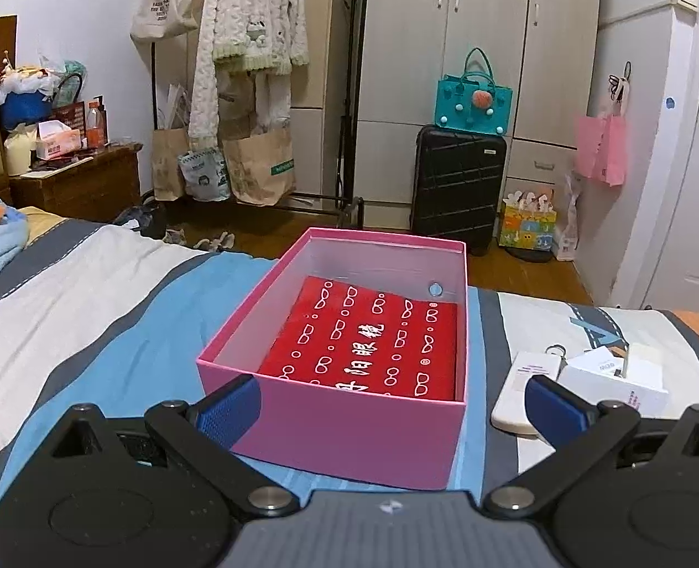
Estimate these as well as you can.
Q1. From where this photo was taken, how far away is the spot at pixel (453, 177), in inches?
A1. 62.0 inches

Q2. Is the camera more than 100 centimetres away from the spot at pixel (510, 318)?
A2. no

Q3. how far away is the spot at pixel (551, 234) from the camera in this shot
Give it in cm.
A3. 173.8 centimetres

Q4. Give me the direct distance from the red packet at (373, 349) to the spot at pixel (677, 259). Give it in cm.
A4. 133.9 centimetres

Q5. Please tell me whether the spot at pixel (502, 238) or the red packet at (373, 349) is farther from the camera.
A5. the spot at pixel (502, 238)

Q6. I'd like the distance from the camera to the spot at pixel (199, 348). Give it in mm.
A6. 485 millimetres

